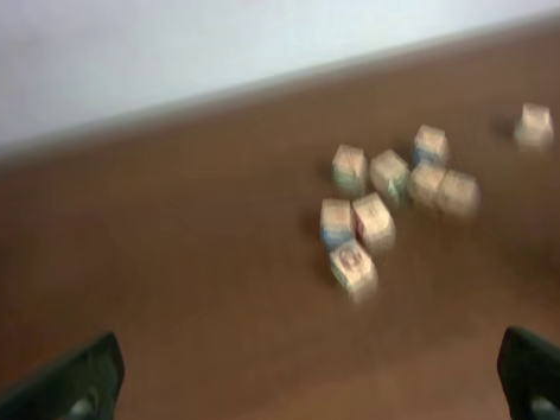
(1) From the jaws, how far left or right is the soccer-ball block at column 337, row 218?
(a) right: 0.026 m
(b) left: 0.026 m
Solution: a
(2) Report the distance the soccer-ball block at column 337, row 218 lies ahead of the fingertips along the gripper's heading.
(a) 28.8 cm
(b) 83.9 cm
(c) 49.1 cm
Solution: a
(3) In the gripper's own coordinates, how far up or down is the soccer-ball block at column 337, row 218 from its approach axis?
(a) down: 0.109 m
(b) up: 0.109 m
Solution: a
